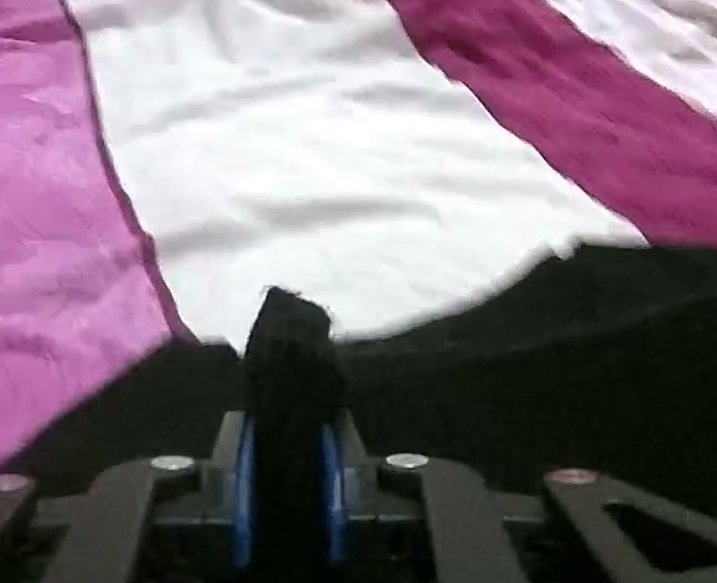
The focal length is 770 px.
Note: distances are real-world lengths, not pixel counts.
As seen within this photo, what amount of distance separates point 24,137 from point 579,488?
24.17 inches

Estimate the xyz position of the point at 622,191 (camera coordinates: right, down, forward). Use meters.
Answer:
(0.187, -0.068, 0.520)

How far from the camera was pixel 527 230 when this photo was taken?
493 mm

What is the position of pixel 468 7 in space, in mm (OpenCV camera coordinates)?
(106, -261, 680)

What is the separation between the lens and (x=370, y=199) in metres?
0.511

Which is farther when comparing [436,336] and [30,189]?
[30,189]

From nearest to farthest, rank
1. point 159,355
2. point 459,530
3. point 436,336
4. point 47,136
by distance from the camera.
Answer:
point 459,530, point 159,355, point 436,336, point 47,136

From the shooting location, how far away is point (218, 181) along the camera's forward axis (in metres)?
0.534

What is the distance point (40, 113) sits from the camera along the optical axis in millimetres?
641

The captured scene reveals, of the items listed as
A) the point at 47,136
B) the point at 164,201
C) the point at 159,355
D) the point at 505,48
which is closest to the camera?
the point at 159,355

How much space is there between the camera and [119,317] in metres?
0.423

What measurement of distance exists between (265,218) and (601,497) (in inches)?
16.48

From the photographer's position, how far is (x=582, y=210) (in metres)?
0.509

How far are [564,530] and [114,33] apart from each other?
0.756 m

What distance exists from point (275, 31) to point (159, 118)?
0.159 metres

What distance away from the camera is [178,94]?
0.646 metres

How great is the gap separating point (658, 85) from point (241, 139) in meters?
0.376

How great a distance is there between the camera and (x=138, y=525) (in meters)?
0.081

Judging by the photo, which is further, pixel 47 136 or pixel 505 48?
pixel 505 48

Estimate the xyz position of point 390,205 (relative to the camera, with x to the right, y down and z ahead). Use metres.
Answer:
(0.022, -0.057, 0.510)

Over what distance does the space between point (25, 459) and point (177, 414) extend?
0.243ft

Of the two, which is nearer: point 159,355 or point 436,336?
point 159,355

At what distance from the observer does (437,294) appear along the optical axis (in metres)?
0.444
